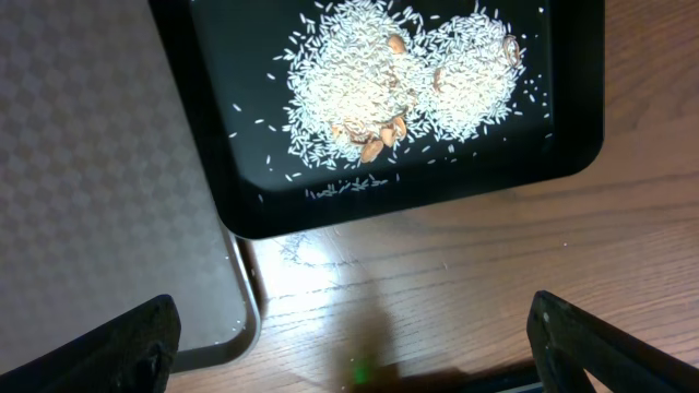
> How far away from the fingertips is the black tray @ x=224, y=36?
9.0 in
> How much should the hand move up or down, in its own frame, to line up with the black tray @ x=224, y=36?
2.7 in up
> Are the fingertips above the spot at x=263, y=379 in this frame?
yes
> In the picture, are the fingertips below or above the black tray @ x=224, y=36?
below
